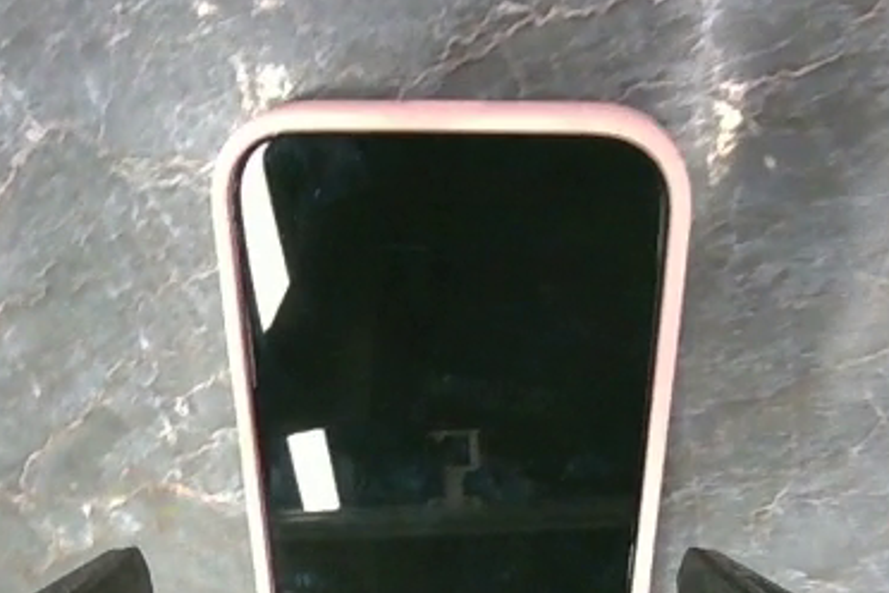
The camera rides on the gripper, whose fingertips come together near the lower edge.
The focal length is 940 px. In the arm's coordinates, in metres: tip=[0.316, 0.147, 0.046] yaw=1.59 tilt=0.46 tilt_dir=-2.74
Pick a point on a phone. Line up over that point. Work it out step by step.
Phone: pixel (452, 273)
Going straight down, the gripper lands at: (437, 494)
Offset right in the image ≈ 0.003 m
Offset up in the image ≈ 0.042 m
Image right, in the arm's axes = (cos(yaw), sin(yaw)) = (cos(1.59), sin(1.59)) = (-0.019, 1.000)
Image up, in the arm's axes = (-sin(yaw), cos(yaw)) = (-1.000, -0.019)
Move = offset right × image right + offset up × image up = 0.003 × (-0.019, 1.000) + 0.042 × (-1.000, -0.019) = (-0.042, 0.002) m
Goal = tip + move = (0.316, 0.147) + (-0.042, 0.002) = (0.274, 0.149) m
Length of the move = √((-0.042)² + 0.002²) = 0.042 m
Lined up already (within 0.02 m)? 0.042 ≥ 0.02, so no
